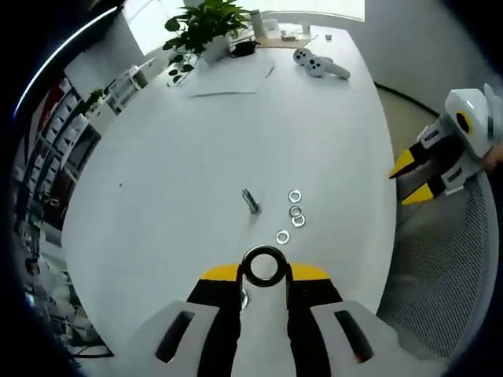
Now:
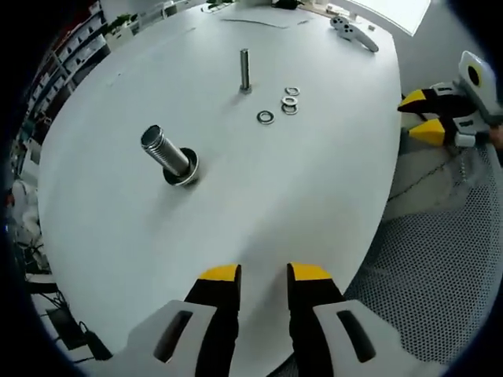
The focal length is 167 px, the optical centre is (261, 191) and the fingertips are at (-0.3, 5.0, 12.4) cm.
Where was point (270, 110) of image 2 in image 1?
[284, 230]
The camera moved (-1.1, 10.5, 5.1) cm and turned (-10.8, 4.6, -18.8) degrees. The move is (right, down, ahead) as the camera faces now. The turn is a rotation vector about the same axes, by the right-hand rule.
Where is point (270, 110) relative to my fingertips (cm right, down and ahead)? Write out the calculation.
In image 1: (284, 230)
Lens distortion: too large to triangulate
Depth ≈ 17.5 cm
Right of the camera ≈ 1.1 cm
Down from the camera ≈ -9.3 cm
From the fingertips = (right, down, depth) - fingertips = (1.1, -9.3, 17.5) - (-0.3, 5.0, 12.4) = (1.4, -14.3, 5.1) cm
Is that point where the fingertips would close? no
